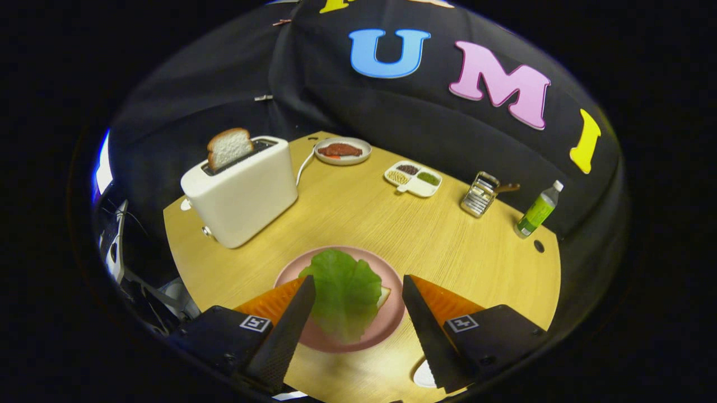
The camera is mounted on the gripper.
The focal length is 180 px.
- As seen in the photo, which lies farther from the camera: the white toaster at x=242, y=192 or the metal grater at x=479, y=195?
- The metal grater.
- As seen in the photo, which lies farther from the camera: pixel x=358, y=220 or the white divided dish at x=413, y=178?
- The white divided dish at x=413, y=178.
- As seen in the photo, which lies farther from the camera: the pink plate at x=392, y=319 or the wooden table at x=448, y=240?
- The wooden table.
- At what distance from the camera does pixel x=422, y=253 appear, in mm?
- About 326 millimetres.
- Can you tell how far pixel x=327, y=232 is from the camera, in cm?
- About 34.4 centimetres.
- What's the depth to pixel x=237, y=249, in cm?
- About 28.0 centimetres.
